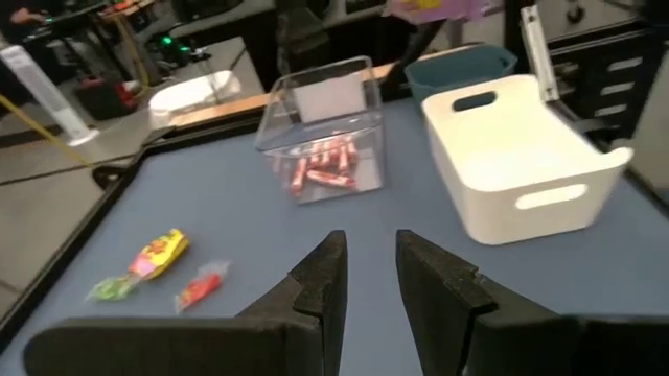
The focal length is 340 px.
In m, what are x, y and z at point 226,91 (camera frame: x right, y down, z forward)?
(-0.536, -0.483, 1.632)

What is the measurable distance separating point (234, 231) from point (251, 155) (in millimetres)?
188

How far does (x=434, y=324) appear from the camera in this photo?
74 mm

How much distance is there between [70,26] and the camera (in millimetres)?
3589

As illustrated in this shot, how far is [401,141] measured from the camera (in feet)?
1.69

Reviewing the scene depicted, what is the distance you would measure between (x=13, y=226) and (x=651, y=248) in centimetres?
341.0

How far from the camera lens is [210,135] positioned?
0.68 metres

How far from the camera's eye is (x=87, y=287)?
1.443ft

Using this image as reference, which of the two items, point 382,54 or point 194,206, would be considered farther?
point 382,54

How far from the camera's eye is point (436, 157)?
43.2 cm

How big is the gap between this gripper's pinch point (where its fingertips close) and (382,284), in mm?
241

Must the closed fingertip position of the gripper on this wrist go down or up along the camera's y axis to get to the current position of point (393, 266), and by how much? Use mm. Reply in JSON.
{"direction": "down", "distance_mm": 59}

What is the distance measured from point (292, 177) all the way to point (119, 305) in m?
0.26

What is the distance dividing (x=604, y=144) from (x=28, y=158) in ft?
15.24

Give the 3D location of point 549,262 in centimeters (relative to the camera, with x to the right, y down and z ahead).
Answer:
(19.5, 6.6, 30.9)

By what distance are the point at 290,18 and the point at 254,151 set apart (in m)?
0.23

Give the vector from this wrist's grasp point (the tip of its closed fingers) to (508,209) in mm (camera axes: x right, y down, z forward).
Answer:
(141, -3, 189)

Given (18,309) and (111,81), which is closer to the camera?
(18,309)

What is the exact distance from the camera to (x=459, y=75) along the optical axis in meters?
0.57

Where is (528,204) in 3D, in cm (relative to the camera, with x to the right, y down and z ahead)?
(17.0, 1.1, 29.9)

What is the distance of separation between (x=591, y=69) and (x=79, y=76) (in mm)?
4752

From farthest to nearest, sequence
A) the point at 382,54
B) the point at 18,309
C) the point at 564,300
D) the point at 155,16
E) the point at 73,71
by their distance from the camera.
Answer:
the point at 155,16, the point at 73,71, the point at 382,54, the point at 18,309, the point at 564,300

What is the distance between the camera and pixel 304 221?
17.03 inches

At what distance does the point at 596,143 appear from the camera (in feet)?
1.36

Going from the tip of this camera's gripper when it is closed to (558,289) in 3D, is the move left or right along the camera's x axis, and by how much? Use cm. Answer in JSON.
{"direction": "right", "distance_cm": 18.1}

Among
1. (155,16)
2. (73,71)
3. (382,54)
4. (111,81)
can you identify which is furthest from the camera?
(155,16)
